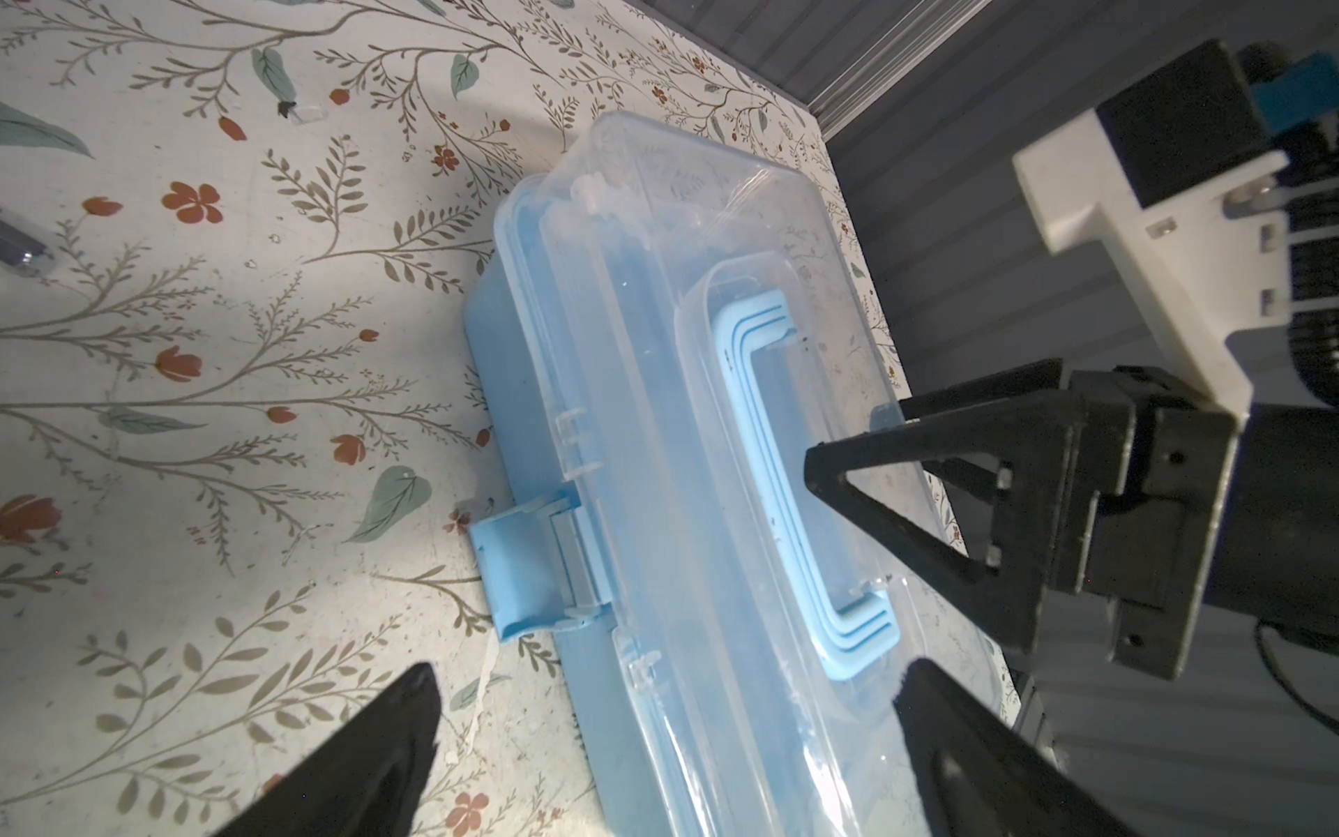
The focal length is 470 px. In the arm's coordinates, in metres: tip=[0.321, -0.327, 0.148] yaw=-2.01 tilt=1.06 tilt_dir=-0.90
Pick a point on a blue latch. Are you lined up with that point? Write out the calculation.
Blue latch: at (522, 572)
Where the gripper would land if lowered vertically: (456, 672)
Error right in the picture: about 0.009 m
Error up in the picture: about 0.033 m
Picture right, in the arm's axes = (cos(yaw), sin(yaw)) = (cos(-2.01), sin(-2.01)) = (-0.425, -0.905)
Picture up, in the arm's axes = (-sin(yaw), cos(yaw)) = (0.905, -0.425)
Move = error right * picture right + error up * picture up = 0.009 * (-0.425, -0.905) + 0.033 * (0.905, -0.425) = (0.026, -0.022) m
Target = tip + move = (0.321, -0.327) + (0.026, -0.022) = (0.347, -0.349) m
Distance to move = sqrt(0.026^2 + (-0.022)^2) = 0.034 m
Lined up (within 0.02 m)? 0.034 >= 0.02, so no
